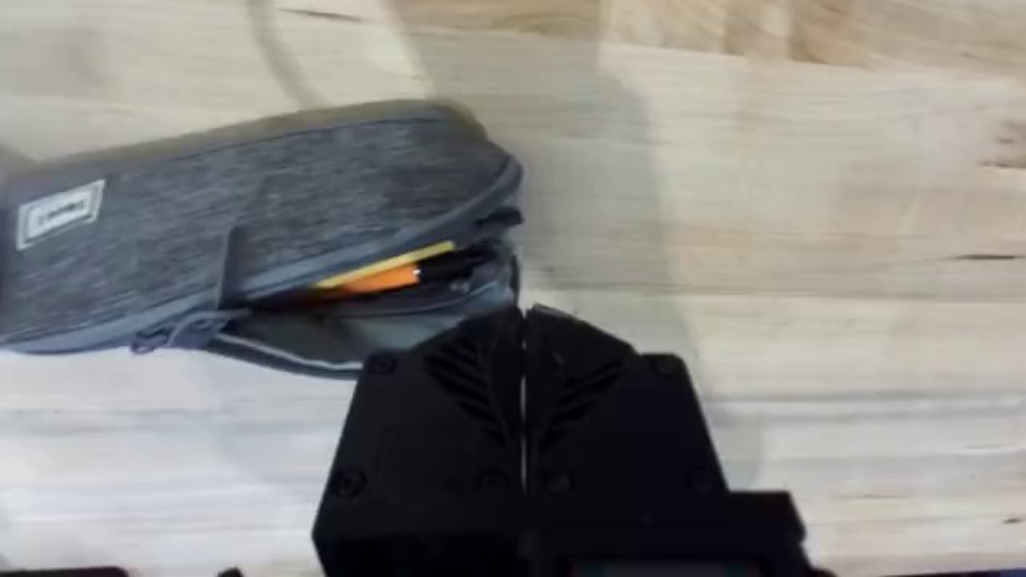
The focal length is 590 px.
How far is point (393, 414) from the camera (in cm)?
15.1
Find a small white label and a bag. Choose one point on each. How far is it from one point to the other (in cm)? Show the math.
Small white label: pixel (61, 210), depth ≈ 23.6 cm
Bag: pixel (165, 249), depth ≈ 21.2 cm
Difference in the image plane ≈ 5.9 cm
Depth difference = 23.6 − 21.2 = 2.4 cm
Straight-line distance = √(difference in the image plane² + depth difference²) = √(5.9² + 2.4²) = 6.4 cm
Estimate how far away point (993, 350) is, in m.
0.414
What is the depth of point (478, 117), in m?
0.284
